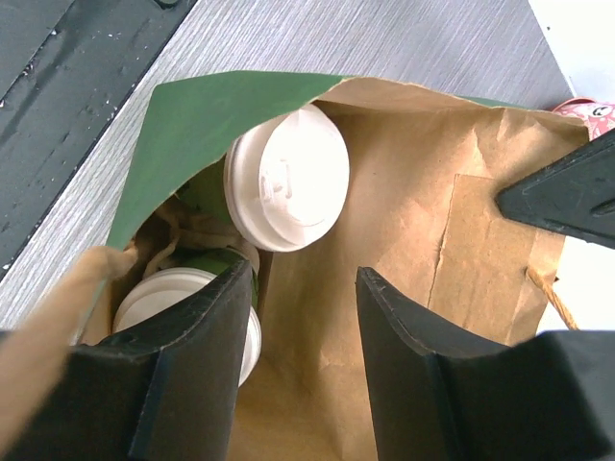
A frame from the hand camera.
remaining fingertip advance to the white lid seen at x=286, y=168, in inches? around 2.6 in
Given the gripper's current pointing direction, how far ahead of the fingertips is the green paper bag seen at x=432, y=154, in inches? around 2.7 in
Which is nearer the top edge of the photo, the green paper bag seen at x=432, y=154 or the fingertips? the green paper bag seen at x=432, y=154
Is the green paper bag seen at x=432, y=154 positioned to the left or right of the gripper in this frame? right
